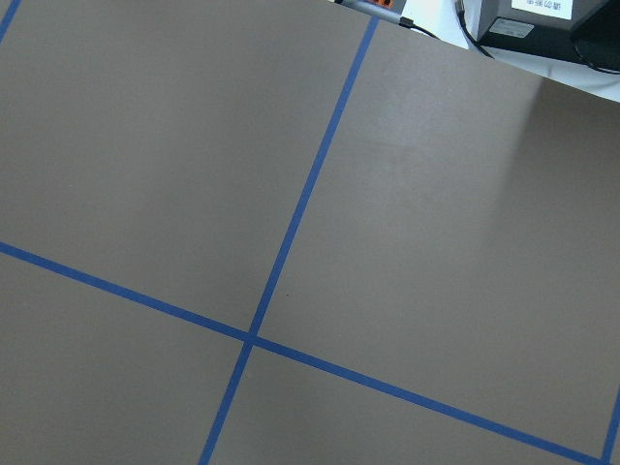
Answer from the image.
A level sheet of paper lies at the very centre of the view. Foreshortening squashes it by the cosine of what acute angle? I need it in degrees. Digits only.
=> 8
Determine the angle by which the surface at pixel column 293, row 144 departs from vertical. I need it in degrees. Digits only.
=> 90
